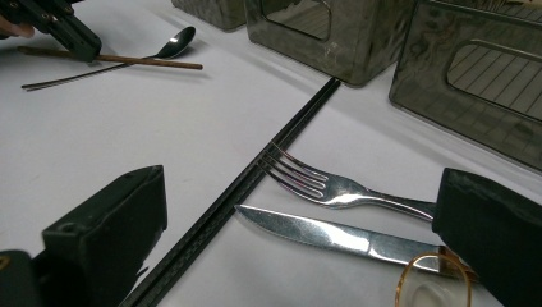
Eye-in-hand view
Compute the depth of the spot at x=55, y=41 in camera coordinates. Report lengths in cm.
36.0 cm.
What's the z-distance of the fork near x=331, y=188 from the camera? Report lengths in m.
0.167 m.
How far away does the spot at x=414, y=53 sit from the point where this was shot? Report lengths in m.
0.179 m.
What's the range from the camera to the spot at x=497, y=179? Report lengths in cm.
16.2 cm.
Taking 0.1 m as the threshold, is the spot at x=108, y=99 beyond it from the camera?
Yes.
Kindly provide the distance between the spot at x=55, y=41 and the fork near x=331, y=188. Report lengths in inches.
16.0 in.
